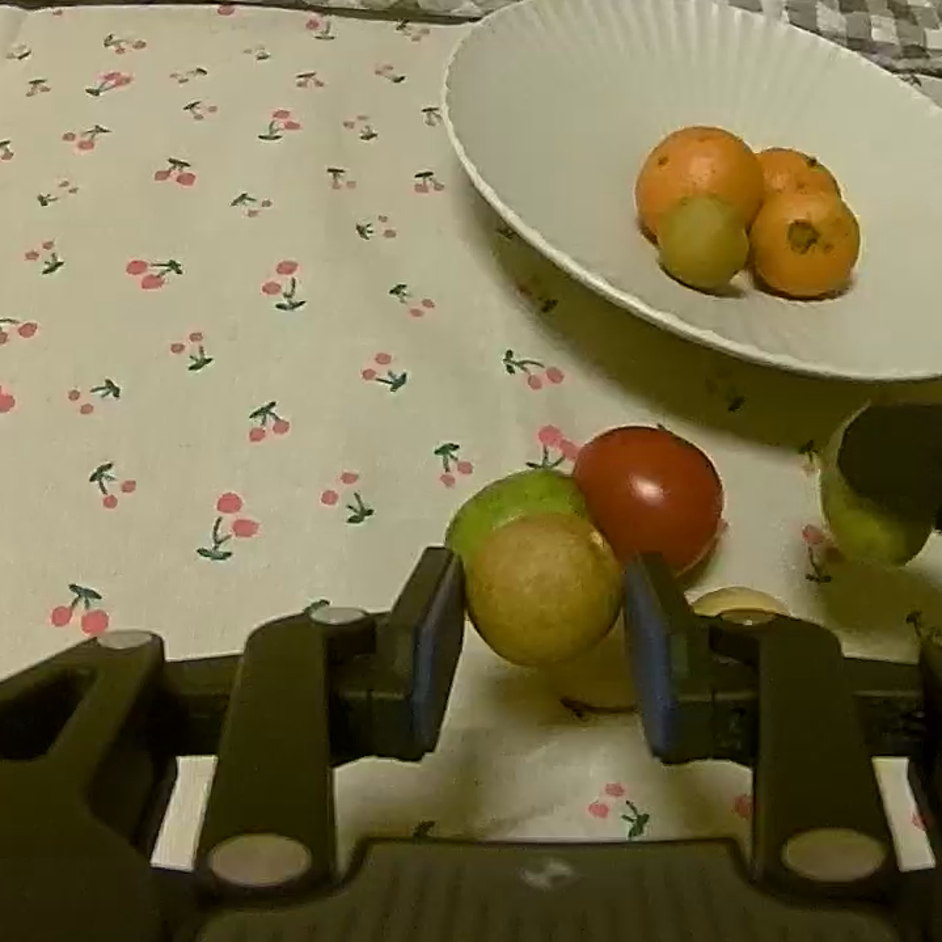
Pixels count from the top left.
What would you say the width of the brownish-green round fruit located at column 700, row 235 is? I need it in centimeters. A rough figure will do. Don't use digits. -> three centimetres
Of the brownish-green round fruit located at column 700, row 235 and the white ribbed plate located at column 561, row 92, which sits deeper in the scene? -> the white ribbed plate
